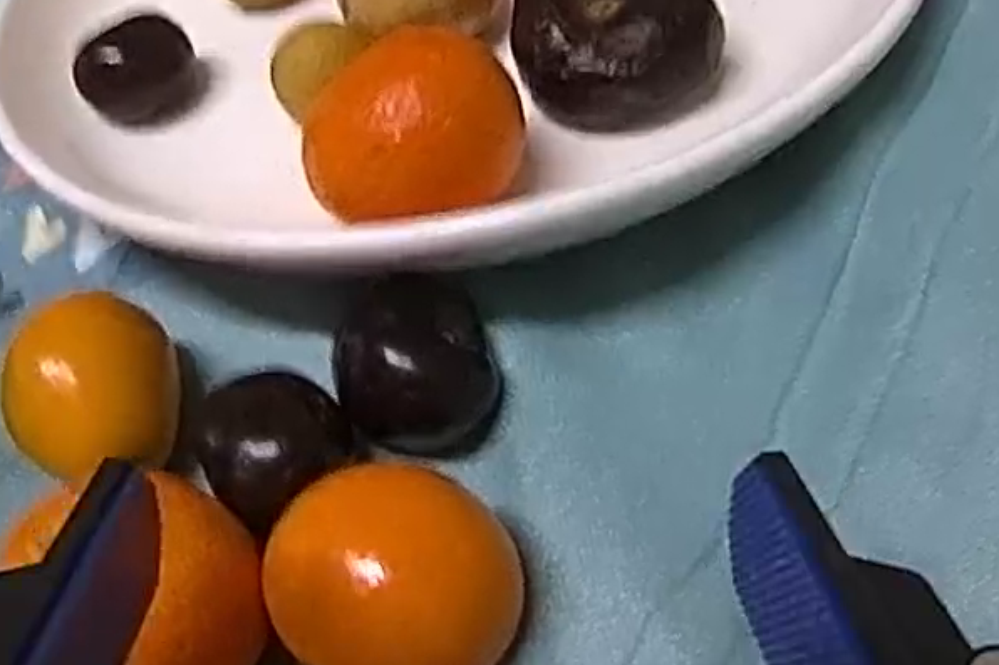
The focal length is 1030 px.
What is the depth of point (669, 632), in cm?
14.5
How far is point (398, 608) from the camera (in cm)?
13.5
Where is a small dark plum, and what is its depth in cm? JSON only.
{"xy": [134, 67], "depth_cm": 24.6}
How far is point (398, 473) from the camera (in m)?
0.15
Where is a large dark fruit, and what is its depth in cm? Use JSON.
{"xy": [612, 42], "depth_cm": 21.1}
